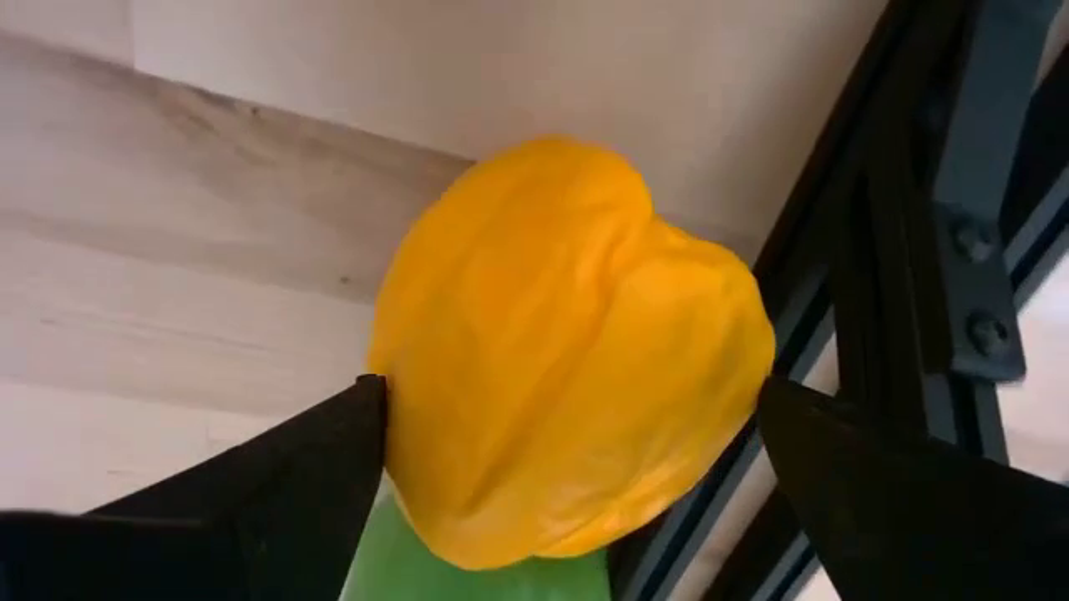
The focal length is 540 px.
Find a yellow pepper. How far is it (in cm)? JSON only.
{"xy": [568, 341], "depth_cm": 9.2}
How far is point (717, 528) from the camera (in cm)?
21.5
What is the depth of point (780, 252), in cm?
15.3
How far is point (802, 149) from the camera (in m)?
0.143
